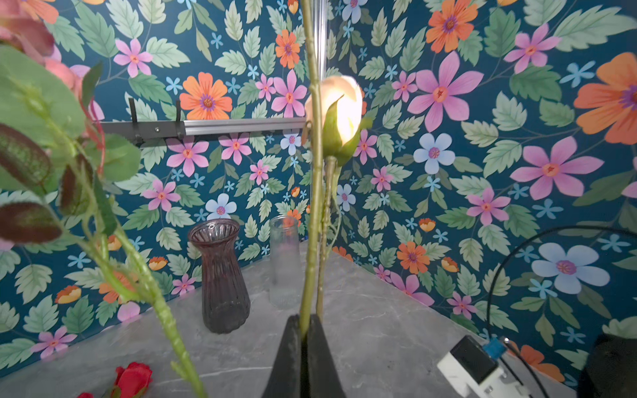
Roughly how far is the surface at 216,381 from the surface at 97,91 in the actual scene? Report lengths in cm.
54.1 cm.
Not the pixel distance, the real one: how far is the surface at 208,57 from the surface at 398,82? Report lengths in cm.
45.4 cm.
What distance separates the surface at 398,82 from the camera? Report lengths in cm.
54.1 cm.
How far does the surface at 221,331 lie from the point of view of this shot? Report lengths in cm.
47.9 cm.
